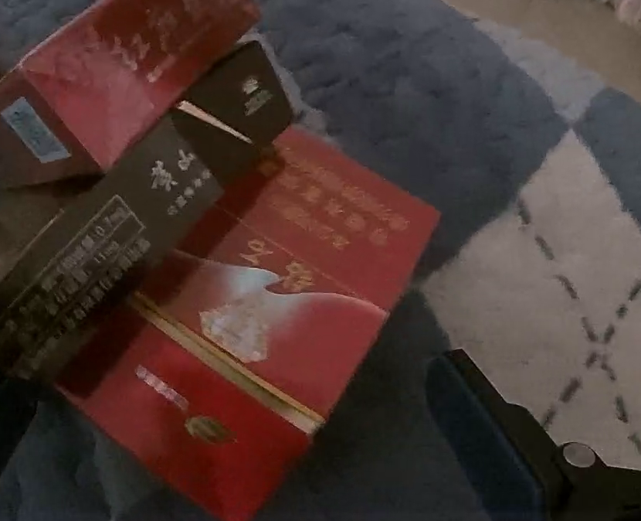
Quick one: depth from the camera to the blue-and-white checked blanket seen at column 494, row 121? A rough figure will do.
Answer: approximately 8 inches
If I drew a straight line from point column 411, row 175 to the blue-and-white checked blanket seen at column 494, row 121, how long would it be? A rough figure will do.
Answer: approximately 2 inches
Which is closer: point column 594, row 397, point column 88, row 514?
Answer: point column 88, row 514
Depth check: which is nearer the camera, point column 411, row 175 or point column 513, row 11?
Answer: point column 411, row 175
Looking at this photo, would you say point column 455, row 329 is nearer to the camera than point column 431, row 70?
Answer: yes
